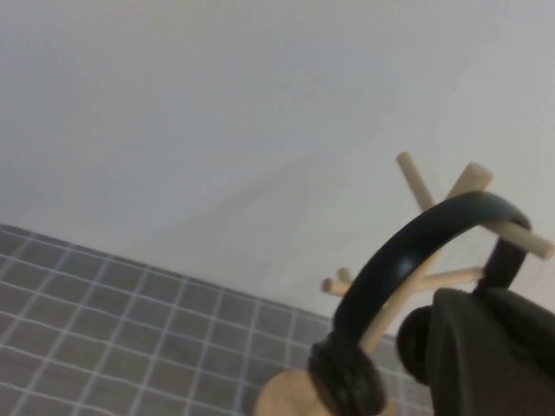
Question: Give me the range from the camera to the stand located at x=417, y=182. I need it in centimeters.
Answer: About 43.3 cm.

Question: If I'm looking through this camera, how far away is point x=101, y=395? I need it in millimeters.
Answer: About 517 mm from the camera.

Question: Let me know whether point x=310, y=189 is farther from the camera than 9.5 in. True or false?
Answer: true

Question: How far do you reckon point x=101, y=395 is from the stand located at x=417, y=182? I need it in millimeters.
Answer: Roughly 361 mm in a straight line.

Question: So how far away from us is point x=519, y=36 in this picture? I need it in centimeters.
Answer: Looks like 47.5 cm.

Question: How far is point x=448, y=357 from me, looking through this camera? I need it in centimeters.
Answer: I'd say 8.5 cm.

